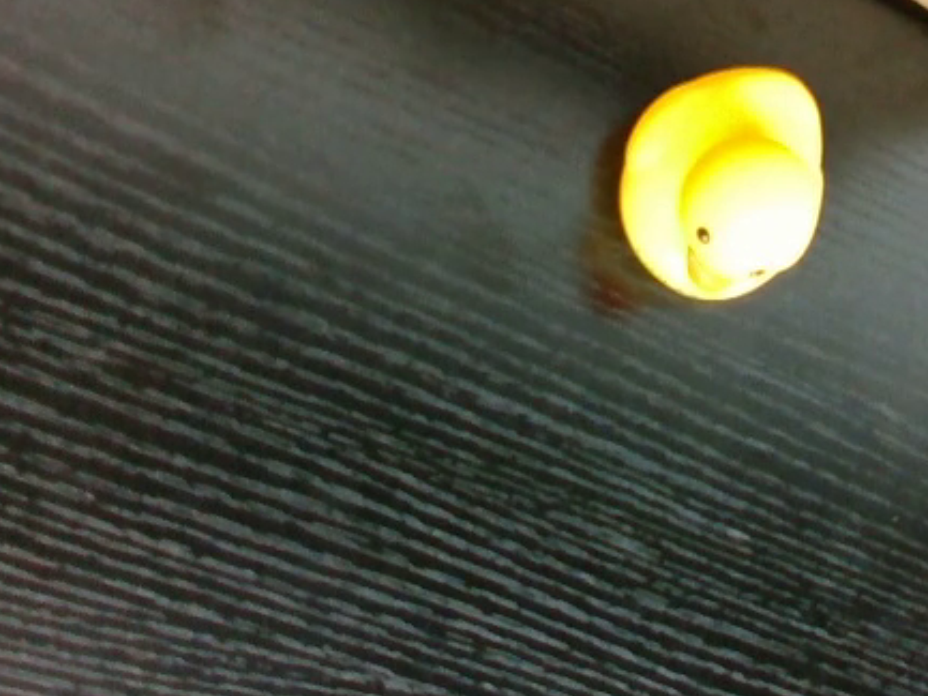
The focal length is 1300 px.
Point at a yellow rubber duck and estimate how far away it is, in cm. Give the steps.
Pixel: (723, 183)
Edge pixels: (721, 71), (721, 298)
Size in the image = 298 - 71 = 227 px
Real size ≈ 4.9 cm
Distance = focal length · real size / size in the image = 1300 · 4.9 / 227 = 28.1 cm
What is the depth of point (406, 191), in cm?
27.6
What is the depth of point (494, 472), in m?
0.288
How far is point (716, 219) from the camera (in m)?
0.266
